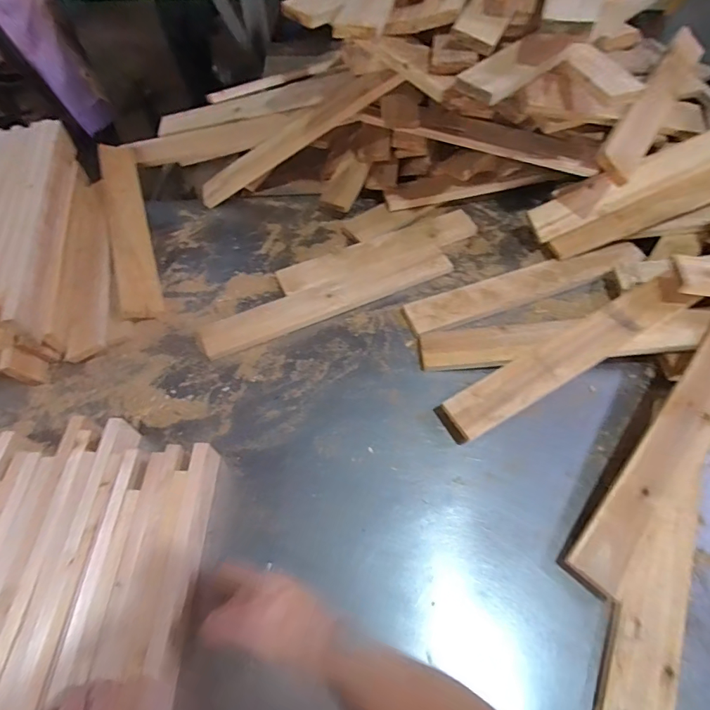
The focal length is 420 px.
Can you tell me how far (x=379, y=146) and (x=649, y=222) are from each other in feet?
1.89

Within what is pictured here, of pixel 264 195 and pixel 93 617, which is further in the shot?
pixel 264 195

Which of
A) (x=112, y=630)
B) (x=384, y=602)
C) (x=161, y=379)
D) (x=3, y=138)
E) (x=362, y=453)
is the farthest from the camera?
(x=3, y=138)

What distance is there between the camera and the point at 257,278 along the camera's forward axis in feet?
2.76

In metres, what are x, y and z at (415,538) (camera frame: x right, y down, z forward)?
(0.085, 0.255, 0.583)

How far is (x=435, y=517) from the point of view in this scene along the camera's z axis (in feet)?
1.96

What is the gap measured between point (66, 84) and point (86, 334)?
3.907 feet

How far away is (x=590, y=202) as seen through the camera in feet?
2.75

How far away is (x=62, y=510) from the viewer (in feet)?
1.76

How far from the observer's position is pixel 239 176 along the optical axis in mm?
944

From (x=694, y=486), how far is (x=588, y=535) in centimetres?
18.5

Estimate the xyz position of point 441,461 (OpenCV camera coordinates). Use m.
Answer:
(0.132, 0.162, 0.639)

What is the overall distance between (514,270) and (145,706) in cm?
85.0

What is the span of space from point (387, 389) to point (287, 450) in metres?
0.19

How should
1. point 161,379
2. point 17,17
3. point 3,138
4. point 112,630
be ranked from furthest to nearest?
1. point 17,17
2. point 3,138
3. point 161,379
4. point 112,630

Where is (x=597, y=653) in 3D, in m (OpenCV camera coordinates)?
(0.300, 0.368, 0.517)

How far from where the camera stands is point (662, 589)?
534mm

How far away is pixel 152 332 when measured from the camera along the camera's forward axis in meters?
0.77

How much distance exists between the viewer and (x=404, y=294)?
0.82 m

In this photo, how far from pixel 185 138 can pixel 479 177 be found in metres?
0.70

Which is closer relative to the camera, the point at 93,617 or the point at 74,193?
the point at 93,617

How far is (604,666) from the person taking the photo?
1.657ft
